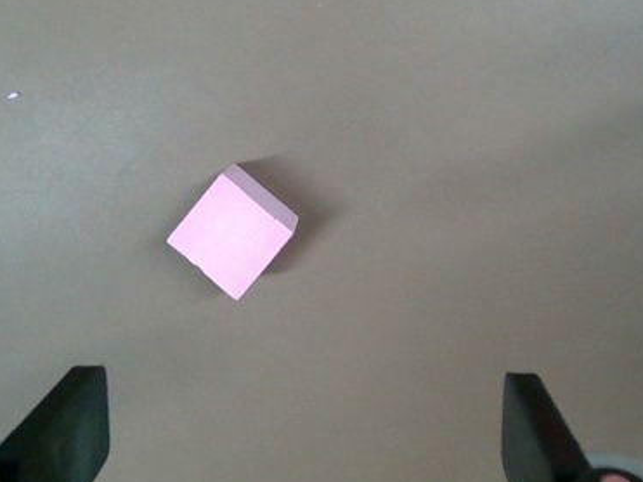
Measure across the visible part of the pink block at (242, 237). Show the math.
Physical size: about 6.1 cm
Endpoints: (199, 201), (271, 261)
Size in pixels = sqrt((271 - 199)^2 + (261 - 201)^2) = 94 px
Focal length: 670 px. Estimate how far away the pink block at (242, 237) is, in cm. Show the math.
Distance = focal length * physical size / size in pixels = 670 * 6.1 / 94 = 43.5 cm
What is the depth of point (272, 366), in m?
0.512
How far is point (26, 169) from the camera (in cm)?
49.9
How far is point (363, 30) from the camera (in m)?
0.491
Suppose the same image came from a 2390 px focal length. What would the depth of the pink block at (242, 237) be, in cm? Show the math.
Distance = focal length * physical size / size in pixels = 2390 * 6.1 / 94 = 155.1 cm
